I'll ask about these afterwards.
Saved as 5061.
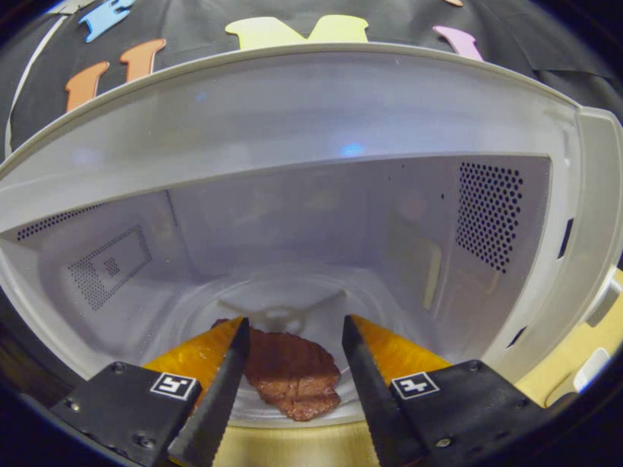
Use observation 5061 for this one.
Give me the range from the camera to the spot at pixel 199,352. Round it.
4 inches
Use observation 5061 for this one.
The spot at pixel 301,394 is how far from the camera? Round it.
5 inches
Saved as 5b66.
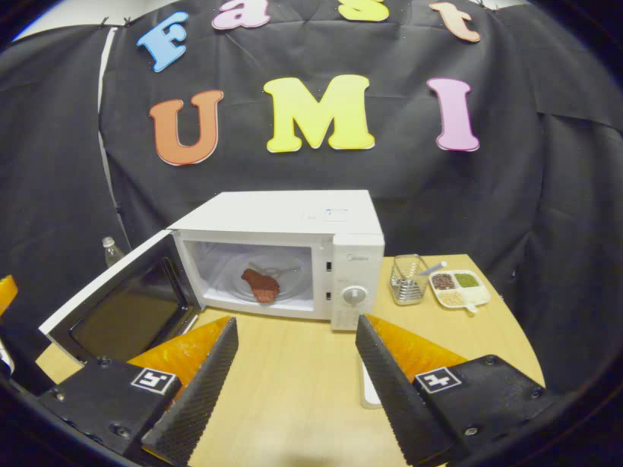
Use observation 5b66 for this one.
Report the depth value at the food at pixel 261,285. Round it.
22 inches
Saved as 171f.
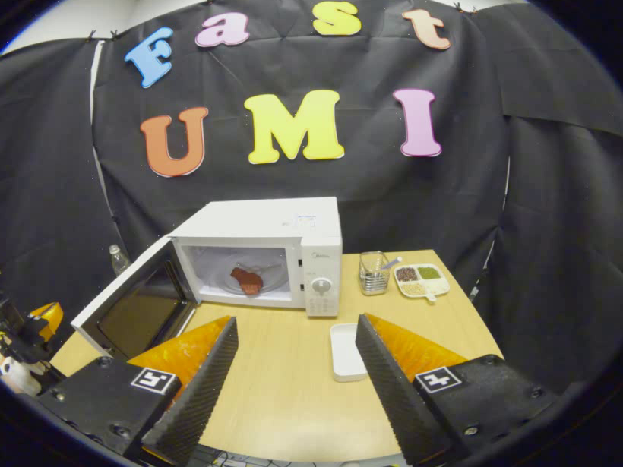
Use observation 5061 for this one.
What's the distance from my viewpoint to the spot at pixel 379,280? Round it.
11 inches
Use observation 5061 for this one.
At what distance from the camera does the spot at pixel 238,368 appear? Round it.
4 inches
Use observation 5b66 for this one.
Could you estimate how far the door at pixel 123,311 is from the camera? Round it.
12 inches
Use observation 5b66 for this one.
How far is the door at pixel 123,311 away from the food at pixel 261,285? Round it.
13 inches
